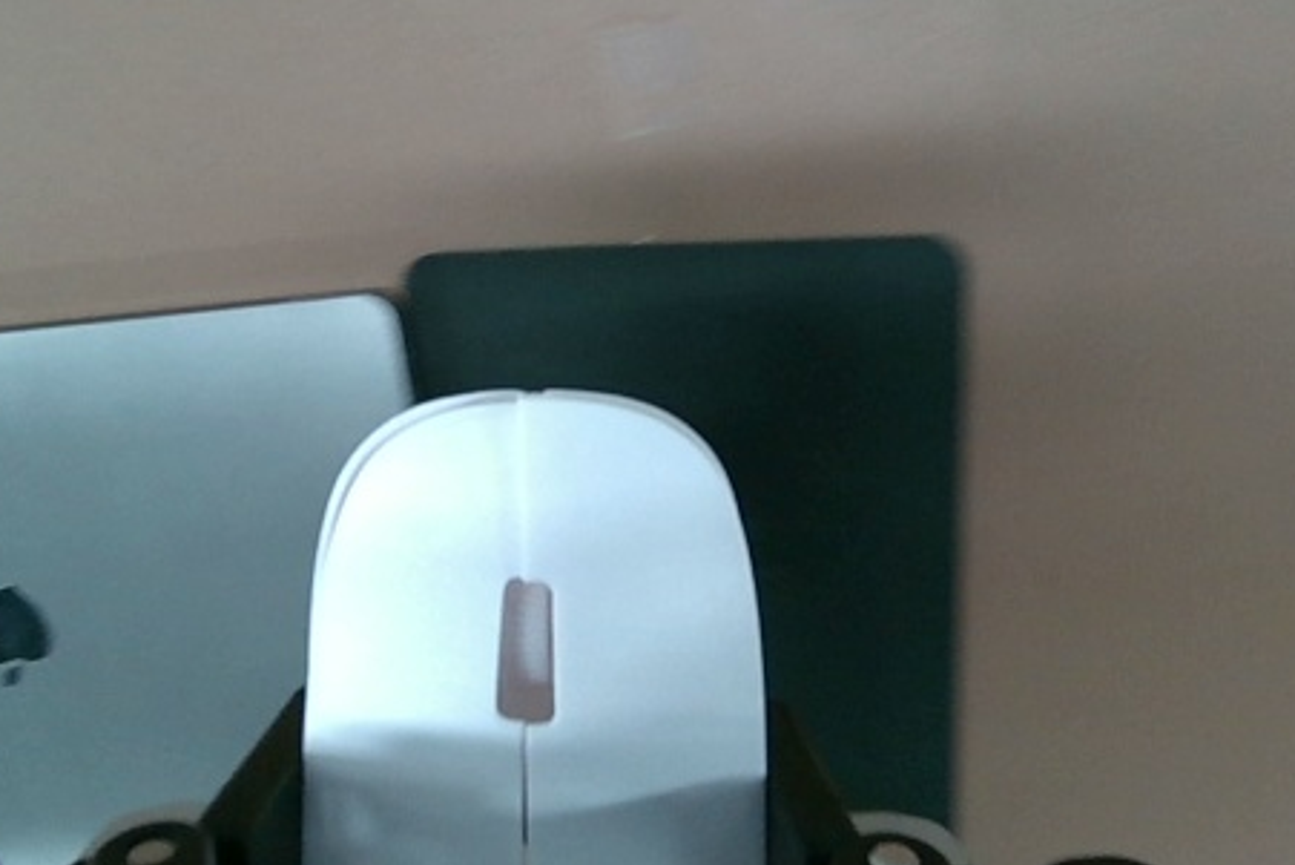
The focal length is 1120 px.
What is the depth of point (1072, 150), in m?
0.296
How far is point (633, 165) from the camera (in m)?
0.313
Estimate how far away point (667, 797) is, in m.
0.139
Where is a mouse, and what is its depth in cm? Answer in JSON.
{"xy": [532, 742], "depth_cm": 14.0}
